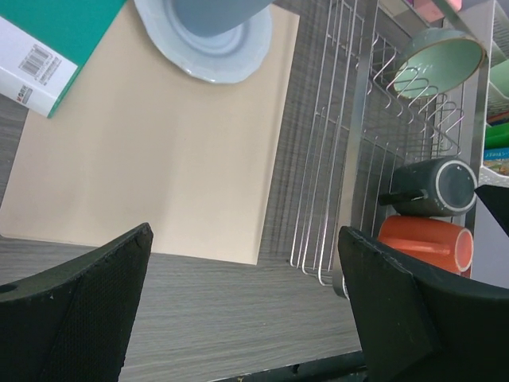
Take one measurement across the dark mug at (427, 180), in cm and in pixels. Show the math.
Real size ≈ 7.9 cm
Opposite edges: (427, 160), (427, 216)
Size in the image = 216 − 160 = 56 px
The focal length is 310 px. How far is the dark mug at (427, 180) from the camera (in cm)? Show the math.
Depth = focal length × real size ÷ size in the image = 310 × 7.9 ÷ 56 = 43.7 cm
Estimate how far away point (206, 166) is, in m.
0.323
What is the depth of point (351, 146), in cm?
31.0
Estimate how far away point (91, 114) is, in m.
0.265
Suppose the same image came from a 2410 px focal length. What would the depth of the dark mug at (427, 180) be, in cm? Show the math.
Depth = focal length × real size ÷ size in the image = 2410 × 7.9 ÷ 56 = 340.0 cm
